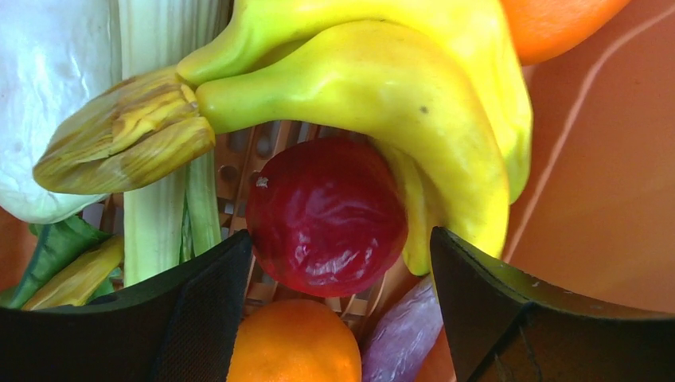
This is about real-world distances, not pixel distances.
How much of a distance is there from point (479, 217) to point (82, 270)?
15.7 cm

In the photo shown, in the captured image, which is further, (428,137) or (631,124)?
(631,124)

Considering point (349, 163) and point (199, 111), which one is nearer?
point (199, 111)

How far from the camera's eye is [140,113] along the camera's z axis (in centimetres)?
9.4

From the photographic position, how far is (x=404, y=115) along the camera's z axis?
0.319 feet

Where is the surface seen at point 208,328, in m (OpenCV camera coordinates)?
(-0.037, 0.038, 0.094)

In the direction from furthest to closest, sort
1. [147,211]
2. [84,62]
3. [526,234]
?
[526,234] > [147,211] > [84,62]

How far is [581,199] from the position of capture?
0.151 metres

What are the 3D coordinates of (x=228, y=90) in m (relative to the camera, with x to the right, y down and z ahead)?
(-0.033, -0.029, 0.097)

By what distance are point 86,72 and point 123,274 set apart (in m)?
0.085

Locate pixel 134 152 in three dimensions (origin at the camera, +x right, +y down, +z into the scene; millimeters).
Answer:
(-57, -11, 93)

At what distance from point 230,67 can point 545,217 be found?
6.13 inches

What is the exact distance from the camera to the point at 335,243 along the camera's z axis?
0.124 metres

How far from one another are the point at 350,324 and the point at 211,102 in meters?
0.170

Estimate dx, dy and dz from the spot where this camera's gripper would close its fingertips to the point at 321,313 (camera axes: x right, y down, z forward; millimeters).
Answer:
(-12, 46, 36)

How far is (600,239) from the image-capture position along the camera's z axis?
0.140 meters

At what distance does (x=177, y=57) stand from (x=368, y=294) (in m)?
0.166

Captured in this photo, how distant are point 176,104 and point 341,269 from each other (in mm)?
76

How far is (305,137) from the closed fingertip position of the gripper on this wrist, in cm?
6.6

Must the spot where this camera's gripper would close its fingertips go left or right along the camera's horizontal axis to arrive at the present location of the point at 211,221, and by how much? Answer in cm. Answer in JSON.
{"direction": "left", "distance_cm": 6.3}

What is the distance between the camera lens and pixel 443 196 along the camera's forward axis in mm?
119

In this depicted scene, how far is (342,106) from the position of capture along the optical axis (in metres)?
0.096

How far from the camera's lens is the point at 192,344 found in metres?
0.084

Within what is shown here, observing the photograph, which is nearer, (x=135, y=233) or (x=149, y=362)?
(x=149, y=362)

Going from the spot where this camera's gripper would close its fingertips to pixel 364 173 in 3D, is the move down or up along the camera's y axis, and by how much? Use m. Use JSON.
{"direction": "up", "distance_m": 0.026}

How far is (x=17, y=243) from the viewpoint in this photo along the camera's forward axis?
0.172 metres

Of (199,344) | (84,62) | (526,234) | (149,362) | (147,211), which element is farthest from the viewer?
(526,234)
